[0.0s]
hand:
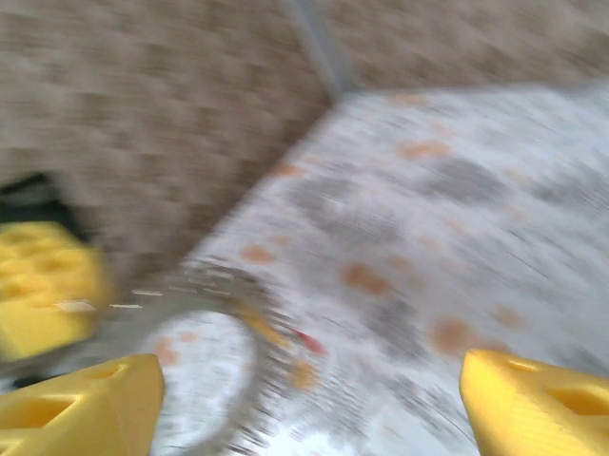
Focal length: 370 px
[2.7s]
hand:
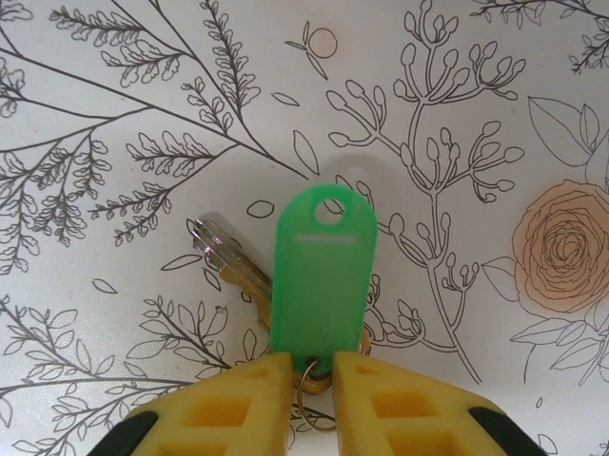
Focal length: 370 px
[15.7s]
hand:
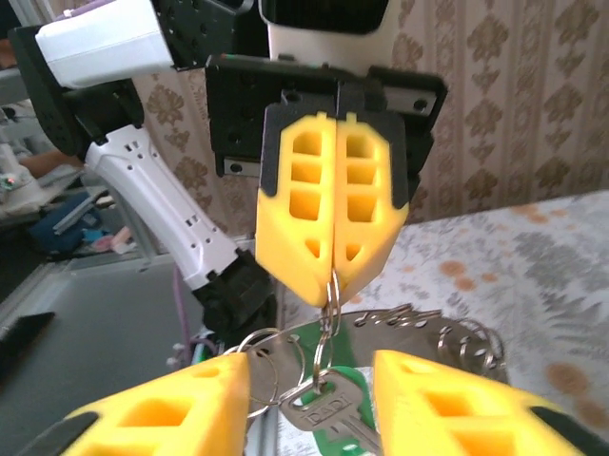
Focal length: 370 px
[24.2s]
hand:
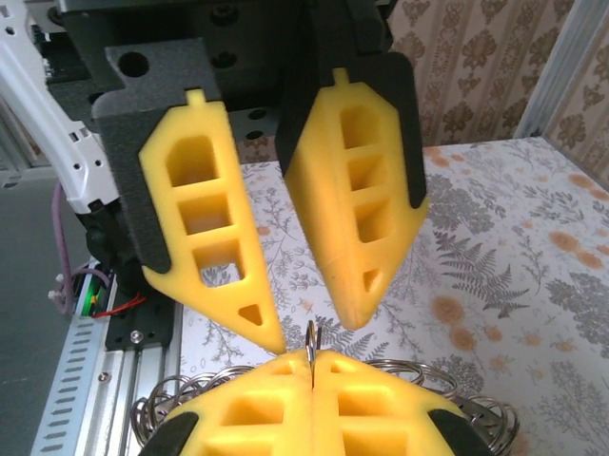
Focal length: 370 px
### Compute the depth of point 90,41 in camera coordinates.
8.0 centimeters.

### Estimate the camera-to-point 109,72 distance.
8.6 centimeters.

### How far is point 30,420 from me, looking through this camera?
36.1 centimeters.

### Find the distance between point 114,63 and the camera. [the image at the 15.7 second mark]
31.1 centimeters.

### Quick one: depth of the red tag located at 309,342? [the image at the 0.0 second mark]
43.0 centimeters.

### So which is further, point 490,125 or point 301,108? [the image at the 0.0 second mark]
Point 301,108.

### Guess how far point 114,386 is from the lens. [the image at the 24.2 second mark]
38.6 centimeters.

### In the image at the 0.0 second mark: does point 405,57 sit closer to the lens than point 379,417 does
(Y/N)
N.

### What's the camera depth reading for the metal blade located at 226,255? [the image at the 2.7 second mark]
8.8 centimeters.

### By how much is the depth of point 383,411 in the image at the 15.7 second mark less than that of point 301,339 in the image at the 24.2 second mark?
34.1 centimeters.

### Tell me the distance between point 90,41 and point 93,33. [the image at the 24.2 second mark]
0.2 centimeters.

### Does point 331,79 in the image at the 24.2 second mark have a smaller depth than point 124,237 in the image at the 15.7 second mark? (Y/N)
Y.

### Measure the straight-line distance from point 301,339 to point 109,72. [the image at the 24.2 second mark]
38.1 centimeters.

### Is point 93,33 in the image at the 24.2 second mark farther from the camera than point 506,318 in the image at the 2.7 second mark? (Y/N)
N.

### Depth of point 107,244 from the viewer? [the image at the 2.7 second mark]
8.4 centimeters.

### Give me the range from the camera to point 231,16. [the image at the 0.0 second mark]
72.1 centimeters.

